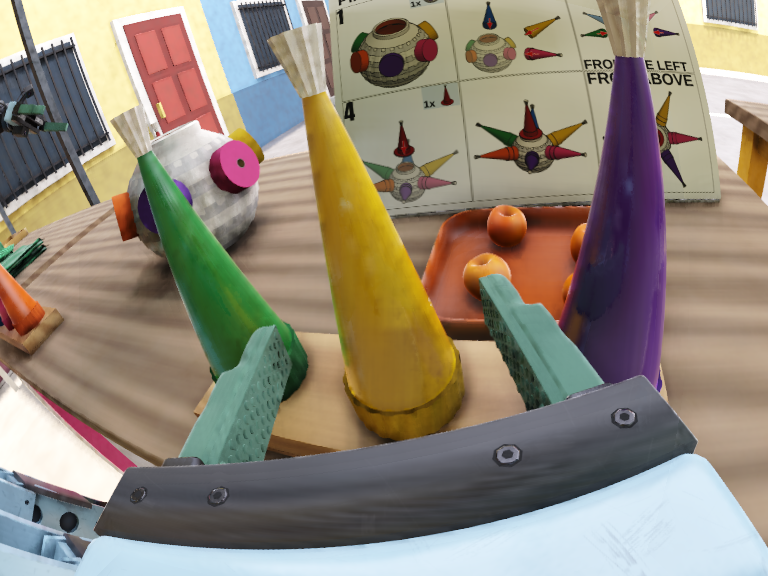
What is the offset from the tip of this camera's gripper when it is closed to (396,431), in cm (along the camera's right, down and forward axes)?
(0.7, 5.2, 2.0)

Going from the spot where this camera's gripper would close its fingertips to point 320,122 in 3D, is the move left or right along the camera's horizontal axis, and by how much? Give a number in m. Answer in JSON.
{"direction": "left", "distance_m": 0.018}

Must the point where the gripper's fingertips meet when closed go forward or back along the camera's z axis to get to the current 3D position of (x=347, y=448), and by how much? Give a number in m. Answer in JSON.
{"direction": "forward", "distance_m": 0.028}

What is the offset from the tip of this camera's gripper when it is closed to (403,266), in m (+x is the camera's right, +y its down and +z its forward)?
(0.009, -0.022, -0.009)

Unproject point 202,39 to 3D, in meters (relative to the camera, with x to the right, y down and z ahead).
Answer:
(-2.284, -3.128, 3.827)

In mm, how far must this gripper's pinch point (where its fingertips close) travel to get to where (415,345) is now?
17

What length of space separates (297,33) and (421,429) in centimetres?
16.5

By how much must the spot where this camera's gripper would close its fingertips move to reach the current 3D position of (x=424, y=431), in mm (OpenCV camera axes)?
(20, 53, 22)

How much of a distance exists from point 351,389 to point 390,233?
3.17 inches

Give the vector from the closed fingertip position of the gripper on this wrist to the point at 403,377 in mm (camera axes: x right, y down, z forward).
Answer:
(9, 23, 4)

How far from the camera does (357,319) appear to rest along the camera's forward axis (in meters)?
0.146

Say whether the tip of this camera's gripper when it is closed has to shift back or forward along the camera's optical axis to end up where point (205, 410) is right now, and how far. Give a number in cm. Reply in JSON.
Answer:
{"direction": "back", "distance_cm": 4.6}

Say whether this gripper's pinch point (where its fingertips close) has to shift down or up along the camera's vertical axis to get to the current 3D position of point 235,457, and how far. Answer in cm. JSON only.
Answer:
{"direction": "down", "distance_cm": 3.2}

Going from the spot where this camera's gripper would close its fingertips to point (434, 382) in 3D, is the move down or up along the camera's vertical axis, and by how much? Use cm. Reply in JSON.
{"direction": "down", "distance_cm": 2.7}

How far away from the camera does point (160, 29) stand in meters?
3.145

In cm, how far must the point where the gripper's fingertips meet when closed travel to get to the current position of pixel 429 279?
14.0

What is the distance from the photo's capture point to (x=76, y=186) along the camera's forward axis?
8.654ft

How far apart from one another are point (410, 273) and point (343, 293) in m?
0.026

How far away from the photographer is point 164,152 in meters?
0.384

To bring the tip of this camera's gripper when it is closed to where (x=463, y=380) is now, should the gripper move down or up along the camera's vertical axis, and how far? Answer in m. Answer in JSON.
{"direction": "down", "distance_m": 0.034}
